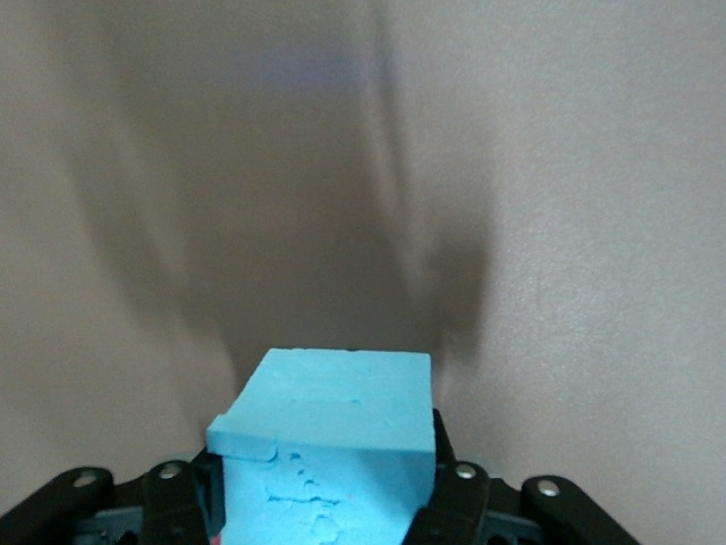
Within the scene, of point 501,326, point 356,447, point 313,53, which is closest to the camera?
point 356,447

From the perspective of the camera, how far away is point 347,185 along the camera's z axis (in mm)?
145

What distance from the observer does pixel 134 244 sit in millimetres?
164

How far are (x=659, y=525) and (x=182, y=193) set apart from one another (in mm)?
219

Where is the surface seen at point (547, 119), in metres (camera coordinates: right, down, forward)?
(0.054, -0.047, 0.130)

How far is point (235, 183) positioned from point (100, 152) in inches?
1.99

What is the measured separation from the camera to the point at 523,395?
16.1 centimetres

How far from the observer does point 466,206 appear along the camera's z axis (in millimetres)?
142

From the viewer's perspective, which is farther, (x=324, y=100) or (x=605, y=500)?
(x=605, y=500)

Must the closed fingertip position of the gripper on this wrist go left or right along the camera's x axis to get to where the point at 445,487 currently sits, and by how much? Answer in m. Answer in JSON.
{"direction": "right", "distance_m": 0.030}

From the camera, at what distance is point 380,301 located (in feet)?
0.52

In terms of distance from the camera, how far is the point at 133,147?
5.96 inches

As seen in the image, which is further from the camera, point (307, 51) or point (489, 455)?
point (489, 455)

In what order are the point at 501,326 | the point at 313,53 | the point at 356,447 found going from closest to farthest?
the point at 356,447 → the point at 313,53 → the point at 501,326

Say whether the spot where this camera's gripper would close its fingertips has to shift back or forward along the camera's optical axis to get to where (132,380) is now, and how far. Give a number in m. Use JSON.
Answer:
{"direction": "forward", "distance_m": 0.022}

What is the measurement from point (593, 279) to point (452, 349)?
2.08 inches

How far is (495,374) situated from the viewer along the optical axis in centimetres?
16.0

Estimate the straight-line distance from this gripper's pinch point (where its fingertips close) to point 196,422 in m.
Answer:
0.07

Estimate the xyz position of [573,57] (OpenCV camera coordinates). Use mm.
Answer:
(59, -62, 124)

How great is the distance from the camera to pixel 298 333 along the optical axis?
16.6 centimetres

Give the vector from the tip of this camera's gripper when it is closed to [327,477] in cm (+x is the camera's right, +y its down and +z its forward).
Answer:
(0.0, -1.1, -5.1)

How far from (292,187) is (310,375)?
0.206ft

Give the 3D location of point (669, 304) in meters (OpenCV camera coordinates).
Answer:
(0.099, 0.009, 0.142)

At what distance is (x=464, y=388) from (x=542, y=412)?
0.03 metres

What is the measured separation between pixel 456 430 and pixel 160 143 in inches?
5.93

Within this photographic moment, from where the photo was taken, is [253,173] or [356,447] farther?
[253,173]

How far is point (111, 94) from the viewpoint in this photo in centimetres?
14.7
